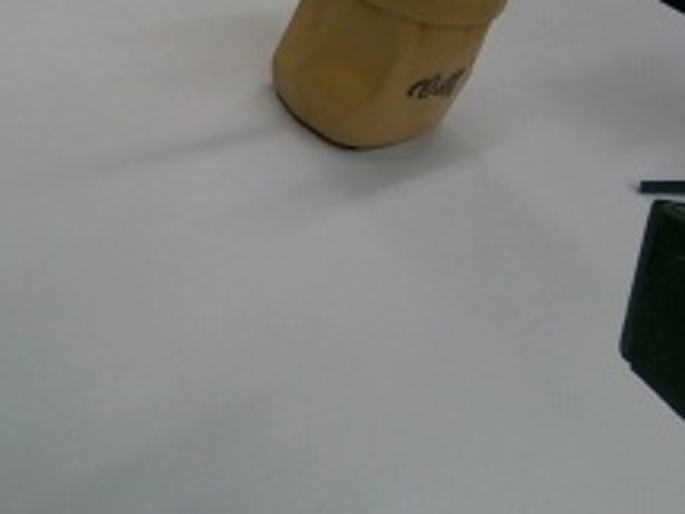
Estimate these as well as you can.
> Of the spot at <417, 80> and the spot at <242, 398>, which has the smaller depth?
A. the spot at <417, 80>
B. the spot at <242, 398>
B
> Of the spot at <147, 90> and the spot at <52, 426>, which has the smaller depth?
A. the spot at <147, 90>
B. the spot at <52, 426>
B
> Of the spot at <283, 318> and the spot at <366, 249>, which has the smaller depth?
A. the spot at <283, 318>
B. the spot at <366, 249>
A
